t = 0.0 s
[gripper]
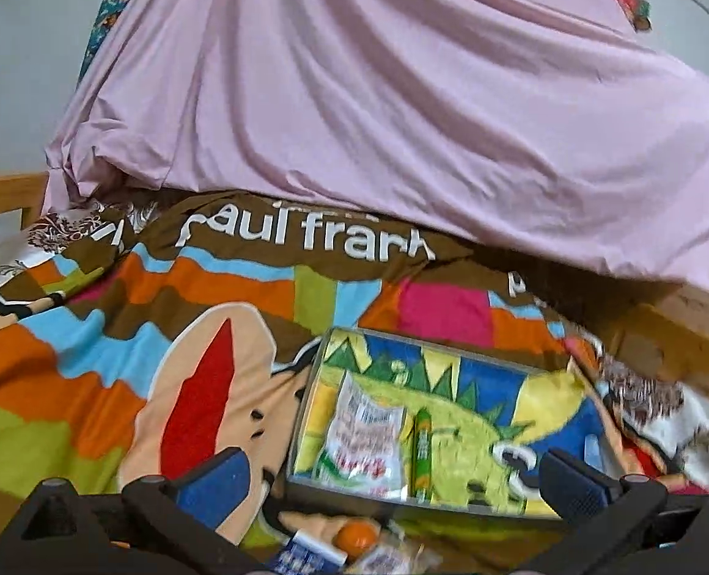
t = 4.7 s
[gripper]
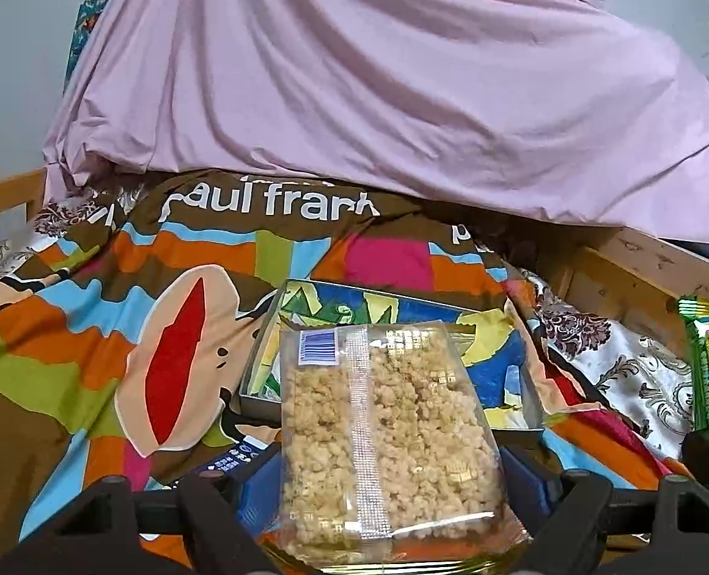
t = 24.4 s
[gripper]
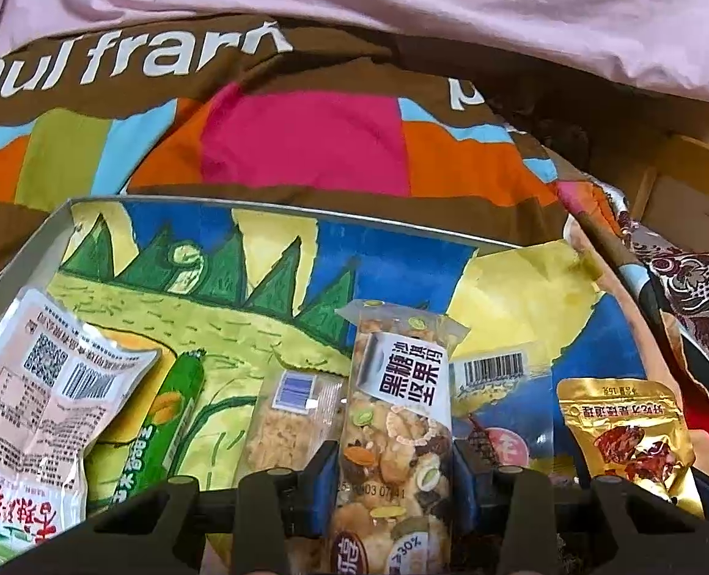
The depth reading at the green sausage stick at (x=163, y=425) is 17.1 cm.
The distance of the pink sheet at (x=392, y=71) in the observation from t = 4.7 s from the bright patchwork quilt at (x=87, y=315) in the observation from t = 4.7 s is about 66.6 cm.
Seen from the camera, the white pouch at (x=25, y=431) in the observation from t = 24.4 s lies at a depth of 16.0 cm.
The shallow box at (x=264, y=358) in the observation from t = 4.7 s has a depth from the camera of 55.7 cm.
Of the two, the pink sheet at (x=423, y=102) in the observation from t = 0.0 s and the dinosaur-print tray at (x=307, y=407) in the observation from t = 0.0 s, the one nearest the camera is the dinosaur-print tray.
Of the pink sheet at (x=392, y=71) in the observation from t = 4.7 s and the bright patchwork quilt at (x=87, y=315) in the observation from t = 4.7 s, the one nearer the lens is the bright patchwork quilt.
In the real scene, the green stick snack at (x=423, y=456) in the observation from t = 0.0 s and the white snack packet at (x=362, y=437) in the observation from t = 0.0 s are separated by 6.3 cm, point to point.
